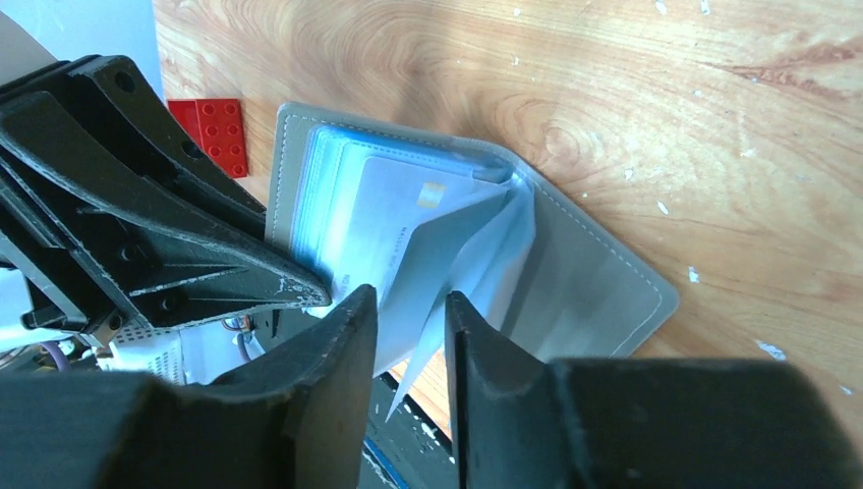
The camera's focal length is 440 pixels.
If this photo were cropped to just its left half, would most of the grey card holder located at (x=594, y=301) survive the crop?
no
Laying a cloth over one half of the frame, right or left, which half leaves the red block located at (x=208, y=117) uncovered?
right
